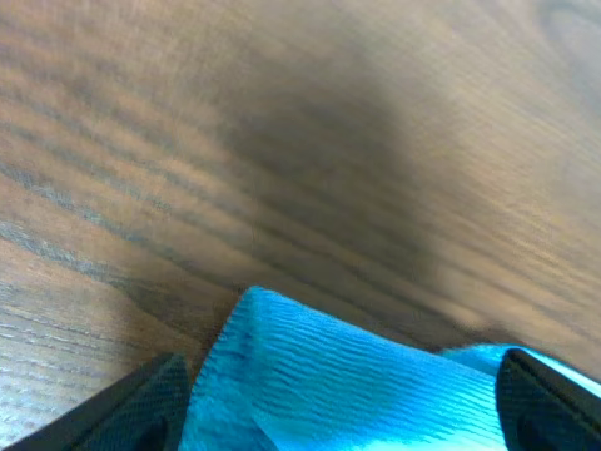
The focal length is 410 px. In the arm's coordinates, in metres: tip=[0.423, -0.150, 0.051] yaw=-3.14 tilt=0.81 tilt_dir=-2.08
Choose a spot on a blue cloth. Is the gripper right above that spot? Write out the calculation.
Blue cloth: pixel (311, 386)
Spot straight below the gripper: (272, 356)
Error right in the image ≈ 0.012 m
Error up in the image ≈ -0.009 m
Image right, in the arm's axes = (cos(yaw), sin(yaw)) = (cos(-3.14), sin(-3.14)) = (-1.000, -0.002)
Image up, in the arm's axes = (-sin(yaw), cos(yaw)) = (0.002, -1.000)
Move = error right × image right + error up × image up = 0.012 × (-1.000, -0.002) + (-0.009) × (0.002, -1.000) = (-0.012, 0.009) m
Goal = tip + move = (0.423, -0.150) + (-0.012, 0.009) = (0.411, -0.141) m
Length of the move = √((-0.012)² + 0.009²) = 0.015 m
Lined up (within 0.02 m)? 0.015 < 0.02, so yes
